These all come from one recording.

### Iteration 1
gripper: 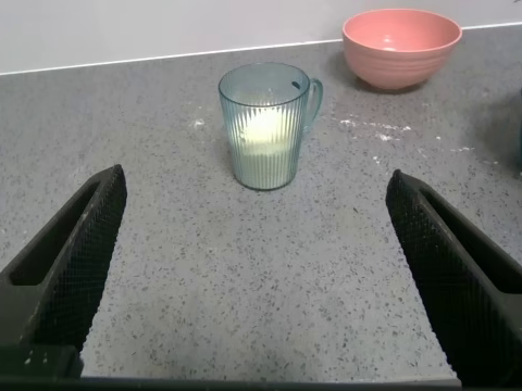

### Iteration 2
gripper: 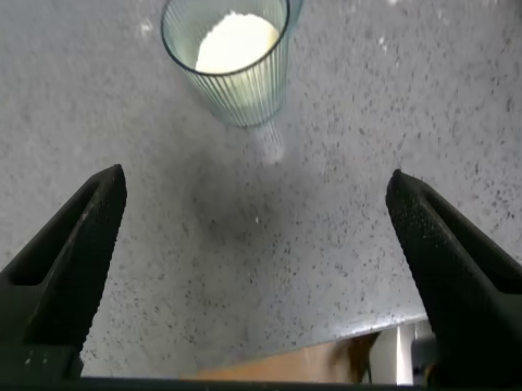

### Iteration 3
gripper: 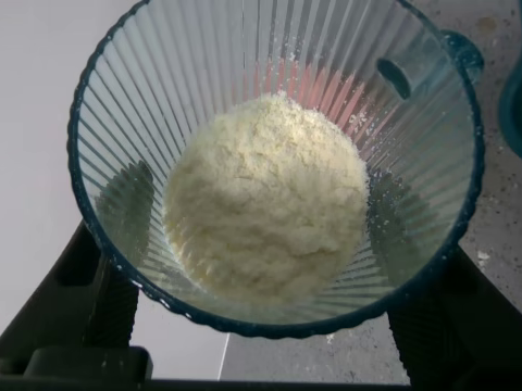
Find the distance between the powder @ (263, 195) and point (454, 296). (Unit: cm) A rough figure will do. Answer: Roughly 6cm.
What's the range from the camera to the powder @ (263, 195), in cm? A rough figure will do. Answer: Roughly 11cm.
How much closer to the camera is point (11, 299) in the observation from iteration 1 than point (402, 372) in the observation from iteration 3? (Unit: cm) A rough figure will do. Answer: 25cm.
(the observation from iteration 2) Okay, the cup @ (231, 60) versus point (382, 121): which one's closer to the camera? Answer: The cup @ (231, 60).
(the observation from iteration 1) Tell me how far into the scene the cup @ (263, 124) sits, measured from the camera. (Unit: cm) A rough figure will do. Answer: Roughly 31cm.
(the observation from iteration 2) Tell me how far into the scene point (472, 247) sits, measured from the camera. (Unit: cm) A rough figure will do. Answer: Roughly 10cm.
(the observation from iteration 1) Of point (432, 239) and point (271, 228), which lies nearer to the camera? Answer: Point (432, 239).
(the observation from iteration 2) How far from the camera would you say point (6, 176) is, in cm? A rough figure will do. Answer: Roughly 34cm.
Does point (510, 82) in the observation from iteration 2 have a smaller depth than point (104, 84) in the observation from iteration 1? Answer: Yes.
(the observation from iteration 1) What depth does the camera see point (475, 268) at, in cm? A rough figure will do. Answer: Roughly 9cm.
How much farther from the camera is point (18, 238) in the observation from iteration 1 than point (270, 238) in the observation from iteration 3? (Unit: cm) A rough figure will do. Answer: 22cm.
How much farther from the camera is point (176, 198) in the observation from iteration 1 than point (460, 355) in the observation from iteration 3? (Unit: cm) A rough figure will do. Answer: 29cm.
